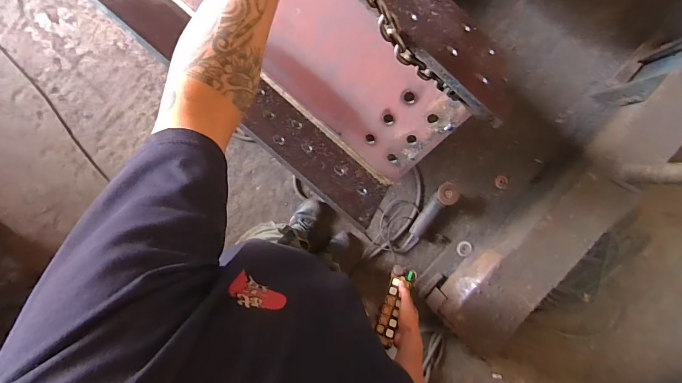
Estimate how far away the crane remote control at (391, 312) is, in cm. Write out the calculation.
Edge pixels: (410, 270), (385, 348)
Real span across the view ≈ 18.4 cm
Span in pixels = √((410 - 385)² + (348 - 270)²) = 82 px
Focal length ≈ 360 px
Distance from the camera = focal length × real span / span in pixels = 360 × 18.4 / 82 = 80.8 cm
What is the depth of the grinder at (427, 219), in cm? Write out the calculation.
Edge pixels: (458, 187), (402, 244)
Real span across the view ≈ 34.2 cm
Span in pixels = √((458 - 402)² + (244 - 187)²) = 80 px
Distance from the camera = focal length × real span / span in pixels = 360 × 34.2 / 80 = 153.9 cm
